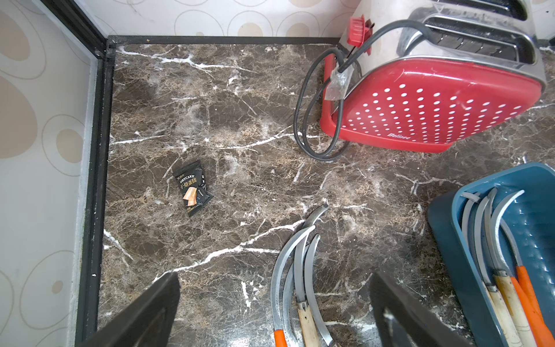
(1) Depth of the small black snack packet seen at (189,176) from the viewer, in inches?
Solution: Somewhere near 13.2 inches.
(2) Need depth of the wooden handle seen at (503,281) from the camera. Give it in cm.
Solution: Approximately 35.6 centimetres.
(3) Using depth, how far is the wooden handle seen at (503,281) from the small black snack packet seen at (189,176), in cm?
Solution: approx 59.5 centimetres
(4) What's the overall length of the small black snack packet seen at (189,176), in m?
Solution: Probably 0.077 metres.
